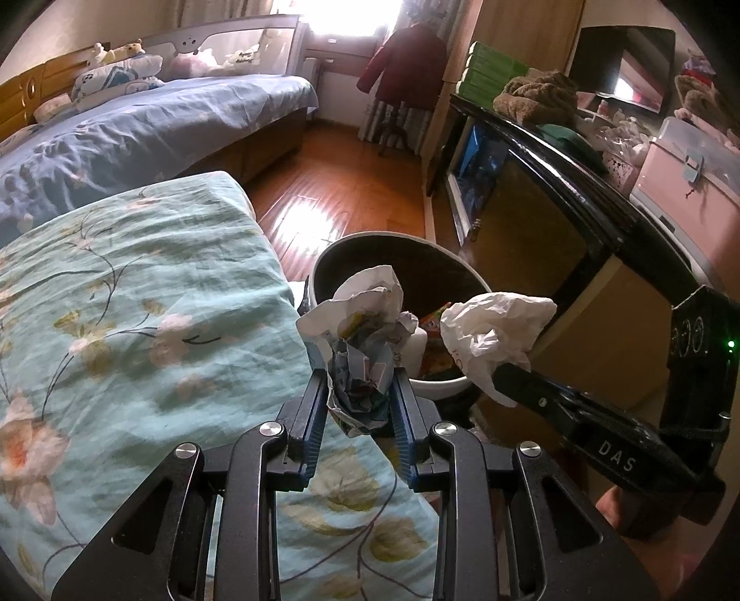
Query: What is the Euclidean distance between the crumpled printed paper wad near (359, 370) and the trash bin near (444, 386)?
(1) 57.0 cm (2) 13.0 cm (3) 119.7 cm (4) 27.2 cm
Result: 2
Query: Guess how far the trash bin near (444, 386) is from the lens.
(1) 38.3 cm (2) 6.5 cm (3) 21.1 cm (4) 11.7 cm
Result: 3
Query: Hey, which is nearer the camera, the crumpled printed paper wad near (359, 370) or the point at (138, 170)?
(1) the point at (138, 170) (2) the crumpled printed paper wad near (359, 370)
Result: 2
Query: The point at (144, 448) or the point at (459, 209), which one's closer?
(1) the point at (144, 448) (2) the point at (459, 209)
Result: 1
